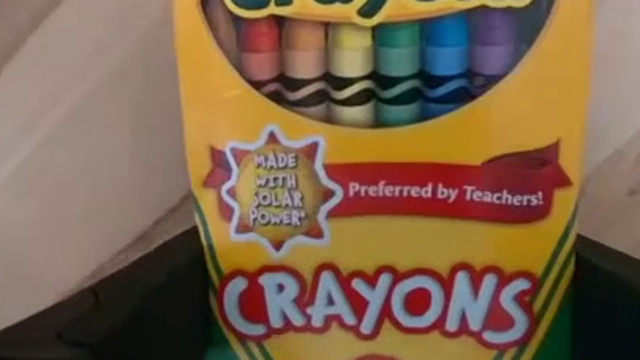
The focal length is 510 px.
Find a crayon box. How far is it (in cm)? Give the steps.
Pixel: (384, 35)
Edge pixels: (190, 172), (582, 172)
Apparent size = 582 - 190 = 392 px
True size ≈ 6.6 cm
Depth = focal length × true size / apparent size = 510 × 6.6 / 392 = 8.6 cm
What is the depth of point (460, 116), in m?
0.081
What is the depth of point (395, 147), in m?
0.082
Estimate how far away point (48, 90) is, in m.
0.125
